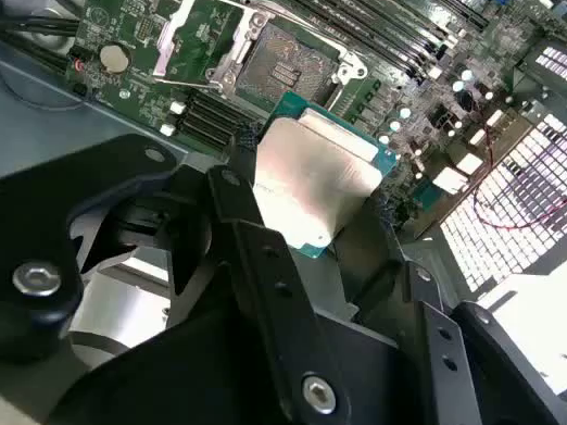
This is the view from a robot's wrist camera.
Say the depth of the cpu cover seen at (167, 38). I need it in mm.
~252 mm
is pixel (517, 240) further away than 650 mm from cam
Nope
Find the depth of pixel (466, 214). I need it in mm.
~327 mm
